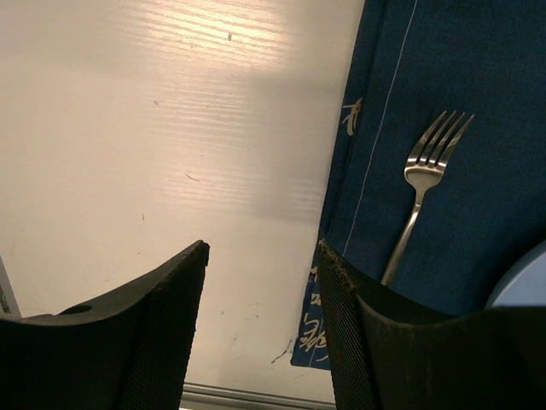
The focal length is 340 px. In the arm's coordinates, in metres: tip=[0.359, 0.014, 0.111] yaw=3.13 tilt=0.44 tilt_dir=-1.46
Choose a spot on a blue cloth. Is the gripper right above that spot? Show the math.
Blue cloth: pixel (429, 57)
Spot straight below the gripper: (274, 171)
Offset right in the picture ≈ 0.092 m
Offset up in the picture ≈ 0.076 m
Picture right, in the arm's axes = (cos(yaw), sin(yaw)) = (cos(3.13), sin(3.13)) = (-1.000, 0.012)
Picture up, in the arm's axes = (-sin(yaw), cos(yaw)) = (-0.012, -1.000)
Move = offset right × picture right + offset up × picture up = 0.092 × (-1.000, 0.012) + 0.076 × (-0.012, -1.000) = (-0.093, -0.075) m
Goal = tip + move = (0.359, 0.014) + (-0.093, -0.075) = (0.266, -0.061) m
Distance to move = √((-0.093)² + (-0.075)²) = 0.119 m
Lined up (within 0.02 m)? 0.119 ≥ 0.02, so no
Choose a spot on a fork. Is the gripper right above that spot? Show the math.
Fork: pixel (429, 157)
Spot straight below the gripper: (274, 171)
Offset right in the picture ≈ 0.105 m
Offset up in the picture ≈ 0.014 m
Picture right, in the arm's axes = (cos(yaw), sin(yaw)) = (cos(3.13), sin(3.13)) = (-1.000, 0.012)
Picture up, in the arm's axes = (-sin(yaw), cos(yaw)) = (-0.012, -1.000)
Move = offset right × picture right + offset up × picture up = 0.105 × (-1.000, 0.012) + 0.014 × (-0.012, -1.000) = (-0.105, -0.013) m
Goal = tip + move = (0.359, 0.014) + (-0.105, -0.013) = (0.254, 0.001) m
Distance to move = √((-0.105)² + (-0.013)²) = 0.106 m
Lined up (within 0.02 m)? 0.106 ≥ 0.02, so no
